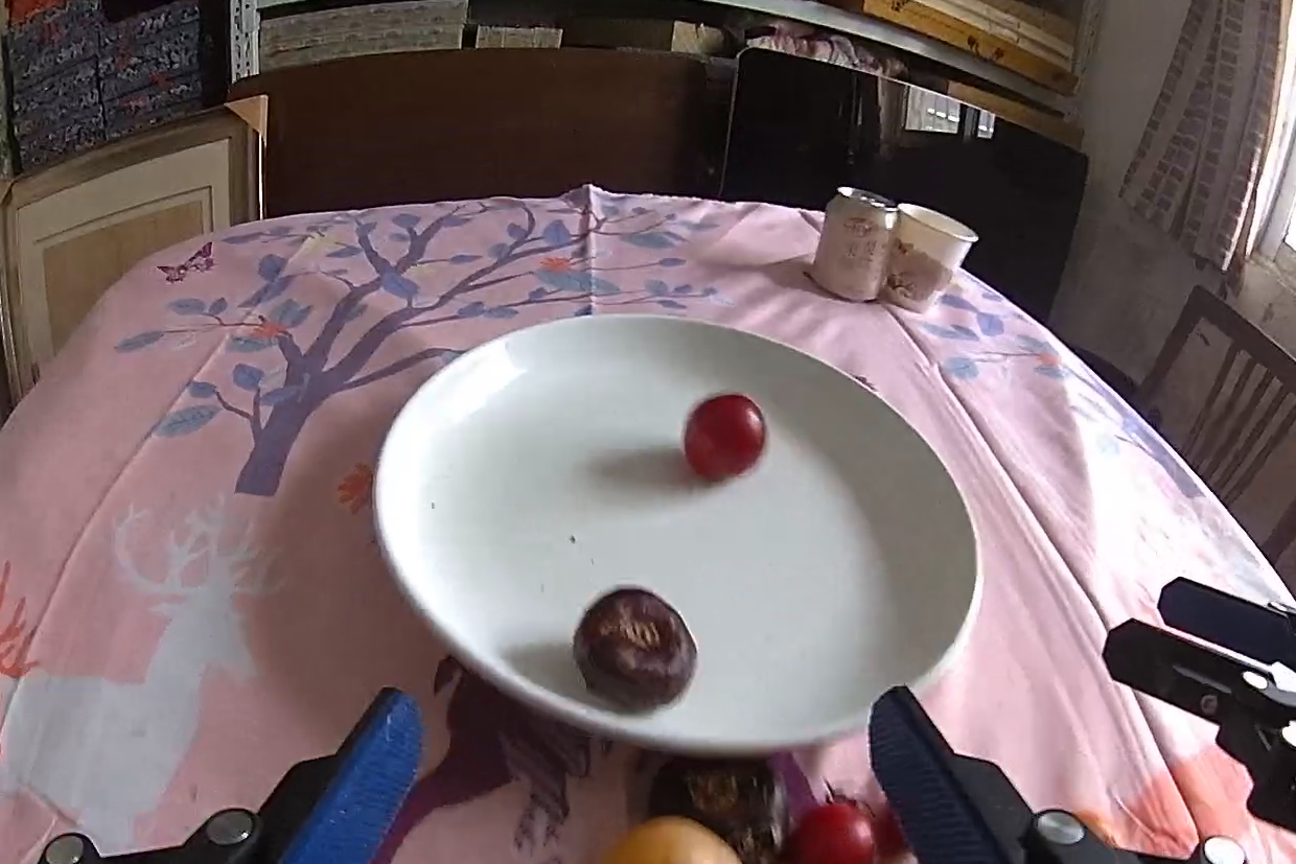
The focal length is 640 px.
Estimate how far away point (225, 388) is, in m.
0.32
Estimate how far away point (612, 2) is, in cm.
95.8
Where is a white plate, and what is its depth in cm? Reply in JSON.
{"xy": [534, 484], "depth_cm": 28.3}
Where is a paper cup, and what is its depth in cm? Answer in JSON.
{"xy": [928, 242], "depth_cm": 47.0}
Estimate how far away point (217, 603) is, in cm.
22.1
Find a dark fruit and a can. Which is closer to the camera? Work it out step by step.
Dark fruit: at (632, 644), depth ≈ 20.5 cm
Can: at (853, 248), depth ≈ 48.1 cm
Depths: 20.5 < 48.1
Closer: dark fruit
